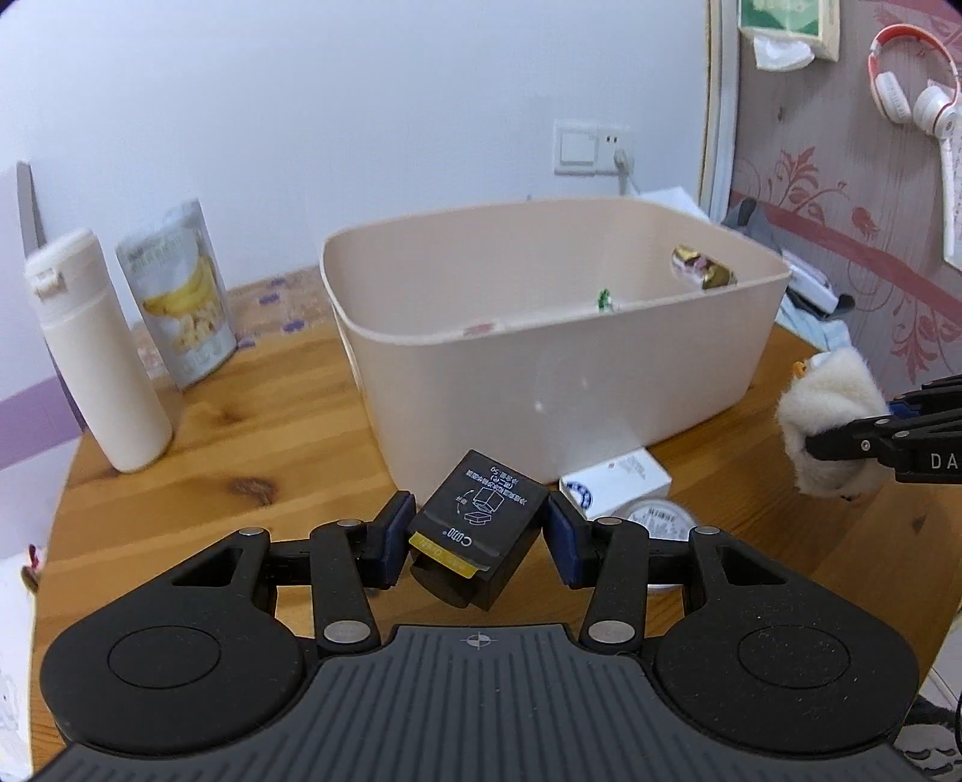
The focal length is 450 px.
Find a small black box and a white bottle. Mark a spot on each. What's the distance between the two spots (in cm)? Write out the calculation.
Small black box: at (479, 525), depth ≈ 12.4 cm
White bottle: at (101, 365), depth ≈ 22.0 cm
Difference across the image ≈ 25.8 cm
Depth difference = 22.0 − 12.4 = 9.6 cm
Total distance = √(difference across the image² + depth difference²) = √(25.8² + 9.6²) = 27.5 cm
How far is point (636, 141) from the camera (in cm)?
69.3
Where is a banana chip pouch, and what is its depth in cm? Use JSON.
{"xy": [168, 264], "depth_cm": 31.6}
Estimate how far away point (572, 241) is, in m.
0.385
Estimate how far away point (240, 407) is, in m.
0.330
